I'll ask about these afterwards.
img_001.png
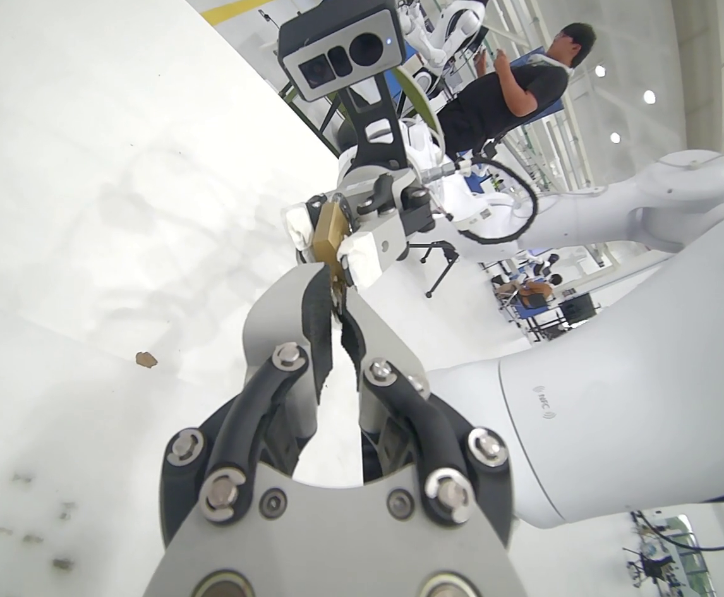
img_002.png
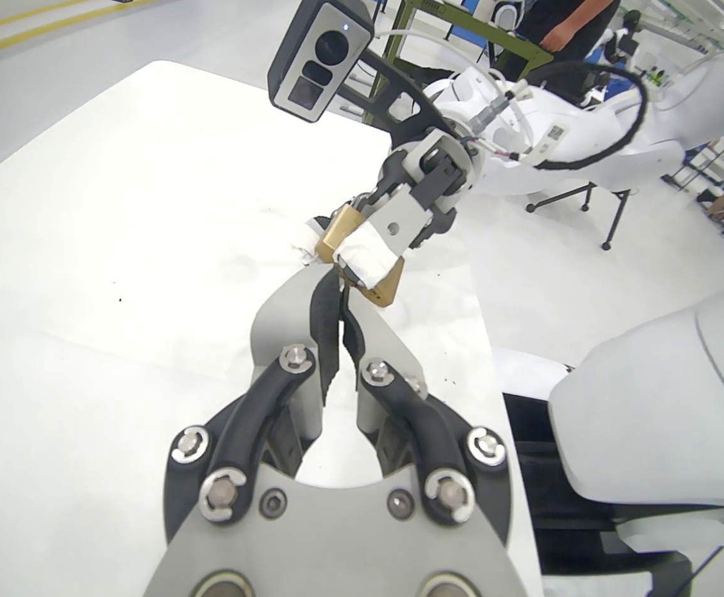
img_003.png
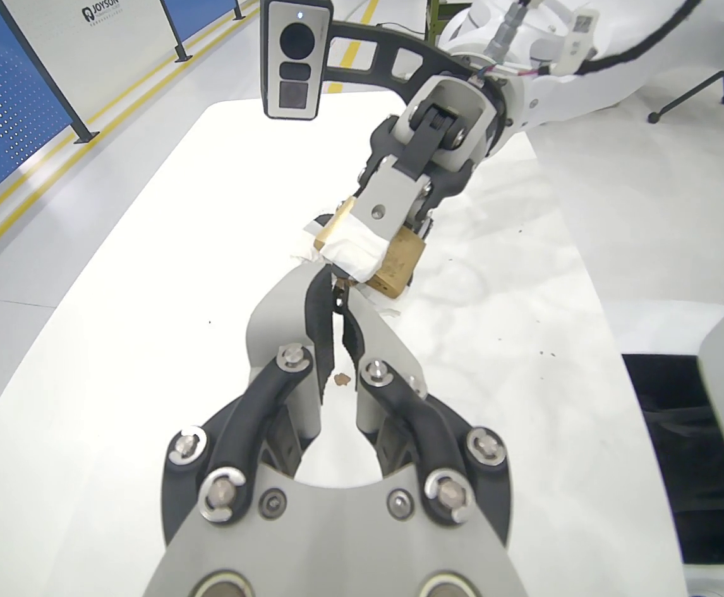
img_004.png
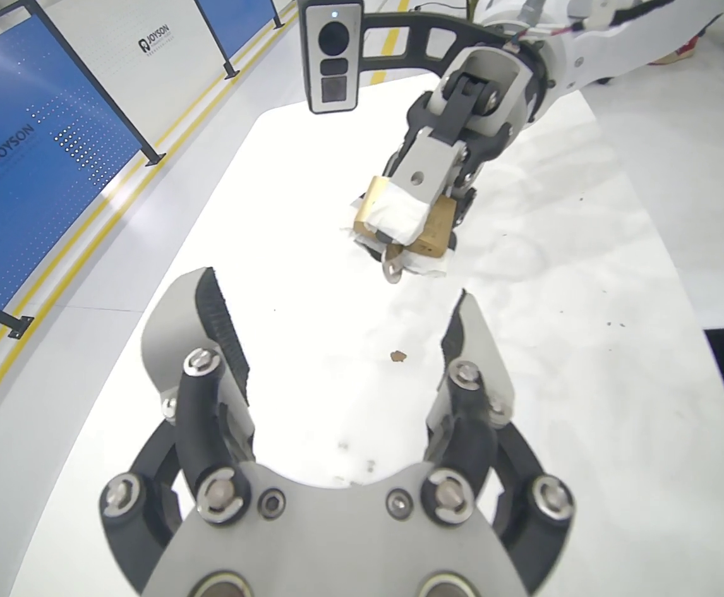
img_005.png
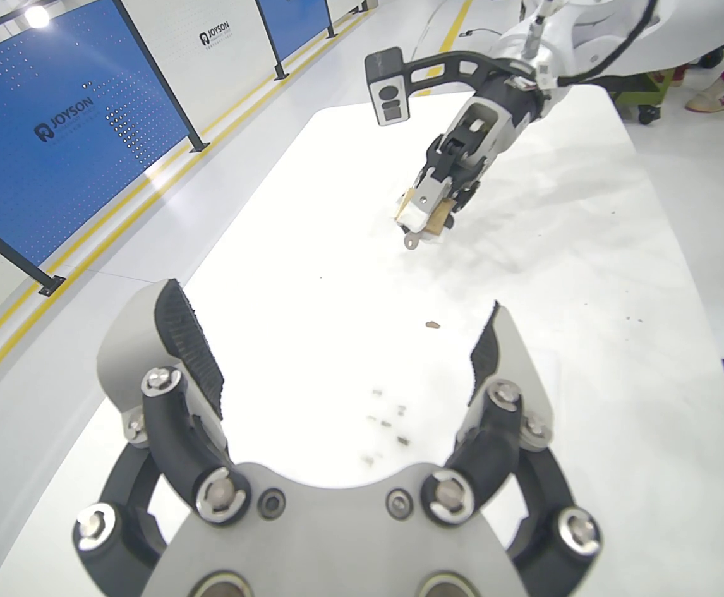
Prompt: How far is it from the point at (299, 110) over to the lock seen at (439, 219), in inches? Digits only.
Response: 103.9

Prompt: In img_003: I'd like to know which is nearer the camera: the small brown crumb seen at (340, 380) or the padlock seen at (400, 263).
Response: padlock

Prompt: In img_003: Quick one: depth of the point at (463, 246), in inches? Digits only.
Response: 13.6

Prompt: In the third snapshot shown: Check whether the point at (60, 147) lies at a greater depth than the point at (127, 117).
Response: nope

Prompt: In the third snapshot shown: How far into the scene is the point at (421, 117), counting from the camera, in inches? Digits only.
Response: 4.9

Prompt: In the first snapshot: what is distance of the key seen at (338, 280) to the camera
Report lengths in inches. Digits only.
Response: 5.2

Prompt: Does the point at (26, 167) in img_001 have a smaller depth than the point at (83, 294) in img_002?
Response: yep

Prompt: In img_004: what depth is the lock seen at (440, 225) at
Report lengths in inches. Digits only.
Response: 5.6

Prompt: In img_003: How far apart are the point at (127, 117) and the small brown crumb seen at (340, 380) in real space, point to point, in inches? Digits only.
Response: 111.4

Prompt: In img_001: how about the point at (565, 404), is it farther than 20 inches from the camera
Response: nope

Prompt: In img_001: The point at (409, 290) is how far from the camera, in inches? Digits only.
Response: 99.3

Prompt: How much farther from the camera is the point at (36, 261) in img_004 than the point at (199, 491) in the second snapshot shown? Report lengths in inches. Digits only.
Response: 57.7

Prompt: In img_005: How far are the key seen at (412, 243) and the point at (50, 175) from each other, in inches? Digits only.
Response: 87.2

